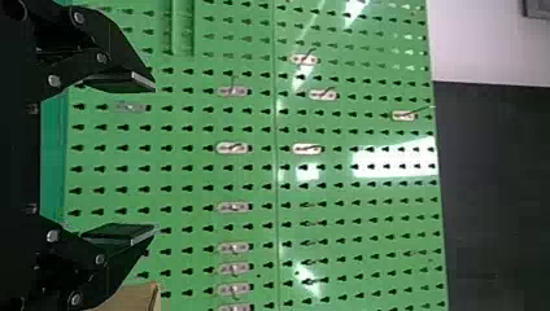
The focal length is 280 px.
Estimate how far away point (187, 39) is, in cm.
80.6
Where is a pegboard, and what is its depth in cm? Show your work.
Pixel: (279, 178)
Edges: (66, 155), (436, 155)
Apparent span = 436 - 66 = 370 px
Real span: about 109.7 cm
Distance = focal length * real span / apparent span = 280 * 109.7 / 370 = 83.0 cm
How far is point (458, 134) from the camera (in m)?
1.021
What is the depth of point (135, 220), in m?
0.737
